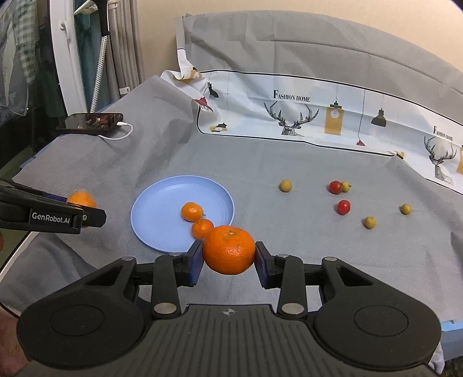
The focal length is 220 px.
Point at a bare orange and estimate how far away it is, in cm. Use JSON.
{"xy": [229, 249], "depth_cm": 12.4}
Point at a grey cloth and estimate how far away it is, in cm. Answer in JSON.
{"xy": [290, 156], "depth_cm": 58.5}
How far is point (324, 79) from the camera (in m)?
0.59
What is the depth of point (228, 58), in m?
0.65
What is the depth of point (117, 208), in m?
0.37
